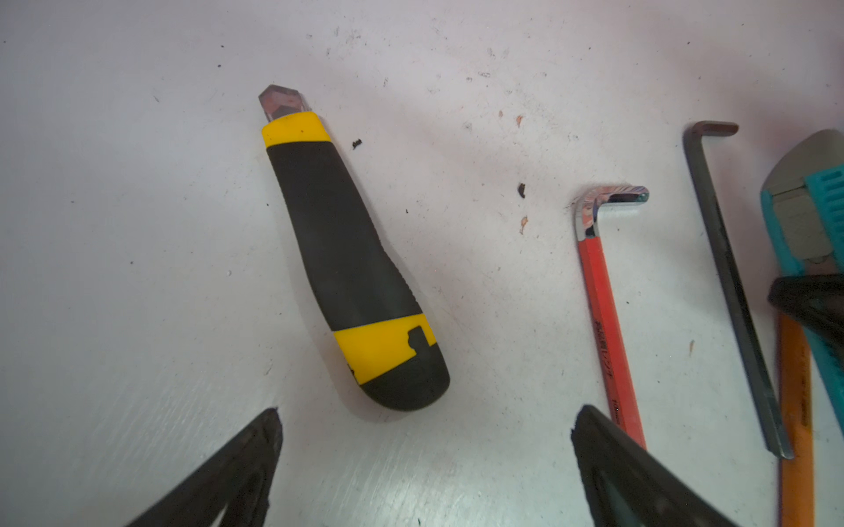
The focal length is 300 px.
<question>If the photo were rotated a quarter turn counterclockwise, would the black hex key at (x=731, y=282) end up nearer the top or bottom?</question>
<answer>top</answer>
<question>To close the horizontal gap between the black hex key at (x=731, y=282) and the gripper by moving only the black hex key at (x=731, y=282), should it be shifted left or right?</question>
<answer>left</answer>
